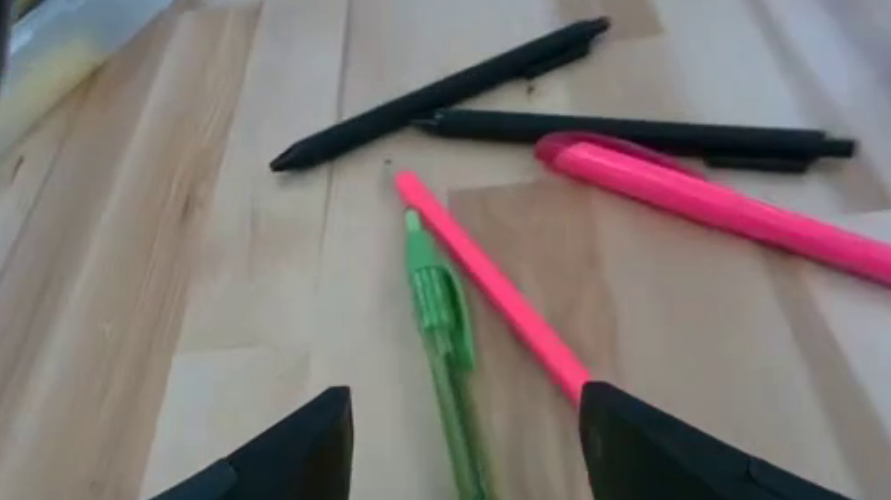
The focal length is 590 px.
Suppose a haze effect is added that grows stronger toward the bottom of the picture; which of the thick pink pen at (628, 170) or the black pen at (561, 46) looks hazier? the thick pink pen
From the camera's view, which side of the green pen at (437, 287) faces away from the thick pink pen at (628, 170), right or left, so a sideways reach there won't hit the thick pink pen at (628, 170)? left
Would pulling the green pen at (437, 287) toward the thick pink pen at (628, 170) mean dragging it to the left in the image? no
In a y-up frame laid over the photo, is the y component of the offset vector from the black pen at (561, 46) toward the thick pink pen at (628, 170) positive or negative? negative
